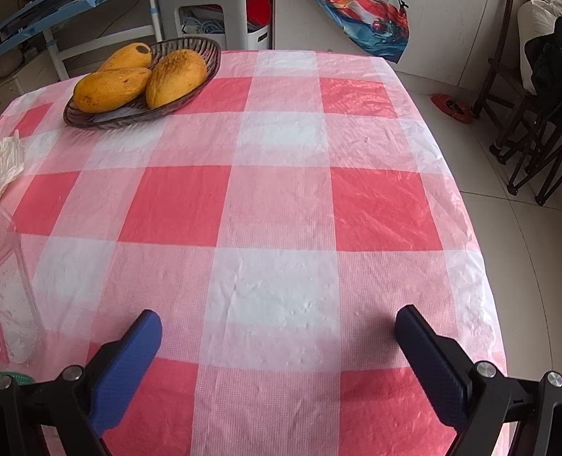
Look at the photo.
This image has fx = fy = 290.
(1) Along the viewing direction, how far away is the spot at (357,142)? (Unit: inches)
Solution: The spot at (357,142) sits about 6.8 inches away.
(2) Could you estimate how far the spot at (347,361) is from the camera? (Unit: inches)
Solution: 4.1 inches, roughly.
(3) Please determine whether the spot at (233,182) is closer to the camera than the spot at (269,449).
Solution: no
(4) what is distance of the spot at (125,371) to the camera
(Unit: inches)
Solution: About 3.0 inches from the camera.
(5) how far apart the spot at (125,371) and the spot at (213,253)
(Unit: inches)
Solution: About 2.7 inches apart.
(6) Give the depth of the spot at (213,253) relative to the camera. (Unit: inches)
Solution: Close to 5.1 inches.
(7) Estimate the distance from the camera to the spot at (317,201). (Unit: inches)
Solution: It's roughly 5.8 inches from the lens.
